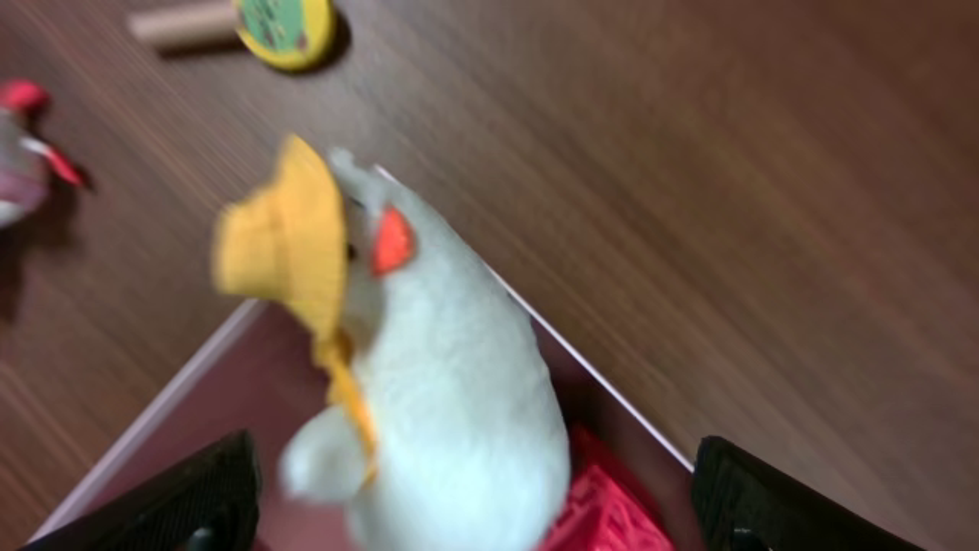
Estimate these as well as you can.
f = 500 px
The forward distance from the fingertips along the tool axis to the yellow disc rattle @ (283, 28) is 0.196 meters.
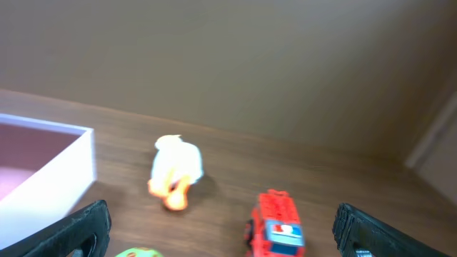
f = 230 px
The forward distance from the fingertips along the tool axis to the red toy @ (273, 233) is 0.110 meters.
